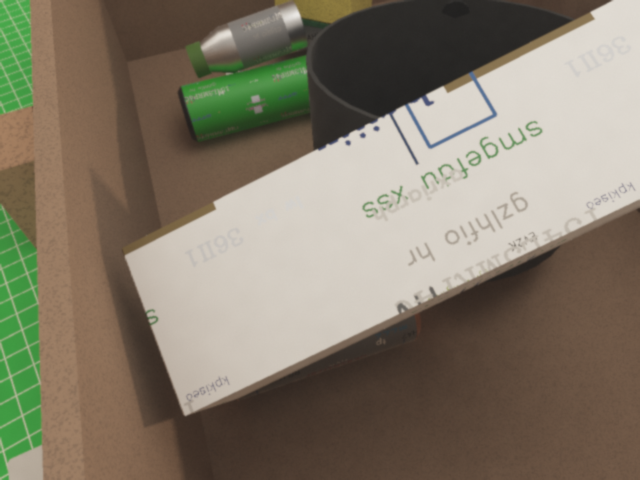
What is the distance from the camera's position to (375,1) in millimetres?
662

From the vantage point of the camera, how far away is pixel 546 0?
48.6cm

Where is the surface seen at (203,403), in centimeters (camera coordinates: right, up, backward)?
(-4.4, -6.2, -20.8)

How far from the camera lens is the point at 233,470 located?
1.135ft

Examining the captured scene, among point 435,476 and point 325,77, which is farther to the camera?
point 325,77

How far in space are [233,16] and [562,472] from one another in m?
0.544

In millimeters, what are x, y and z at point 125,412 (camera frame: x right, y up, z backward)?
(-68, -61, -192)

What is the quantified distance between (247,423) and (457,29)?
1.112 ft

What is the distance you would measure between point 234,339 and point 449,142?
113 mm

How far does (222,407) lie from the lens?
0.371m

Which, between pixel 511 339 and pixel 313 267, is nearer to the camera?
pixel 313 267

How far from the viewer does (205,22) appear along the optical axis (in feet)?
2.007

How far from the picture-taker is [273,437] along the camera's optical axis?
357 mm

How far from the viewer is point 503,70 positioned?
0.700 feet

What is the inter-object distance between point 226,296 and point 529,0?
0.447 m

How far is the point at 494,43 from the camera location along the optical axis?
434 millimetres

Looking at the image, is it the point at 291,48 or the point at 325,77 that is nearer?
the point at 325,77
